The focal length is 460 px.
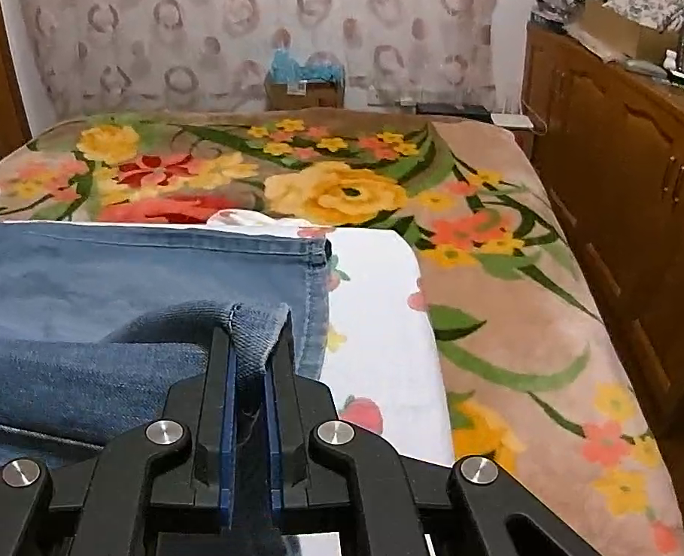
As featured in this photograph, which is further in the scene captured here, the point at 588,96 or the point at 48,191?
the point at 588,96

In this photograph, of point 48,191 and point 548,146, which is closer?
point 48,191

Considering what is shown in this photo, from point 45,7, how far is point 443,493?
2.497m

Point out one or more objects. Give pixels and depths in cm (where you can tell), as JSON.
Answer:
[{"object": "sheet", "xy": [387, 337]}, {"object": "floral blanket", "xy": [326, 179], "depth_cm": 103.0}]

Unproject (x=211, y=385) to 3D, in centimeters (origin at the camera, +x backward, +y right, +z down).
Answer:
(-9.2, -2.6, 2.2)

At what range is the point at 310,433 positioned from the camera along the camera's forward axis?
8.3 centimetres

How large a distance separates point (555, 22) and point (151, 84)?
6.045ft

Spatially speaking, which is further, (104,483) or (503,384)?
(503,384)

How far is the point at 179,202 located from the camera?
929mm

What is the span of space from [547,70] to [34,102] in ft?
8.133

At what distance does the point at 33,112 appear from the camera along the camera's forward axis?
6.552 ft

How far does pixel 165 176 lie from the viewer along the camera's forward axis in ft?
3.365

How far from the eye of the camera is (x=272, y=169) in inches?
42.12

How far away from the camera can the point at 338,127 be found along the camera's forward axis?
130.2cm

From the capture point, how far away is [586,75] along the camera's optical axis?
144.7cm

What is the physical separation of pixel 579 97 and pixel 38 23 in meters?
2.421

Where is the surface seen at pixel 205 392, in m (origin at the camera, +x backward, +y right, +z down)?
(-0.090, -0.026, 0.023)

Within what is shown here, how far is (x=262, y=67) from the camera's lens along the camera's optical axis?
6.434ft
